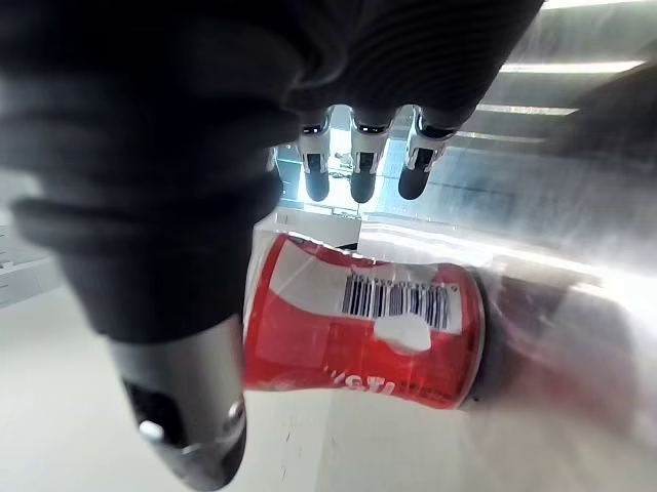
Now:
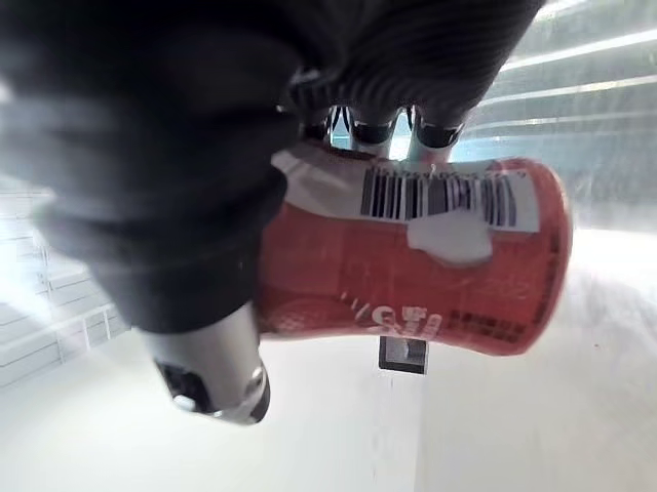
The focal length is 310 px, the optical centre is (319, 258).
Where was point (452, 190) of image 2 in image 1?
moved
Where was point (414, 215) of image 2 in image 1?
moved
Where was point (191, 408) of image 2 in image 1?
on the gripper
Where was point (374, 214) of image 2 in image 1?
moved
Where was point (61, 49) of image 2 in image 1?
on the gripper
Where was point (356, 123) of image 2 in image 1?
on the gripper
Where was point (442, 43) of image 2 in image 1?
on the gripper
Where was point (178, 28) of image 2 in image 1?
on the gripper
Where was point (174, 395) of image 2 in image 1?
on the gripper
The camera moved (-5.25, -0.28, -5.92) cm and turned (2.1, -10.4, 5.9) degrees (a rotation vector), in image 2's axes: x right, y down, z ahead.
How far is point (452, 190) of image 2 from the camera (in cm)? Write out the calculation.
Same point in image 1: it moved, so can't triangulate
Depth by eye ≈ 8.6 cm
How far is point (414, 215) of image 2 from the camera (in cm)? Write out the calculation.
Same point in image 1: it moved, so can't triangulate
Depth by eye ≈ 8.4 cm
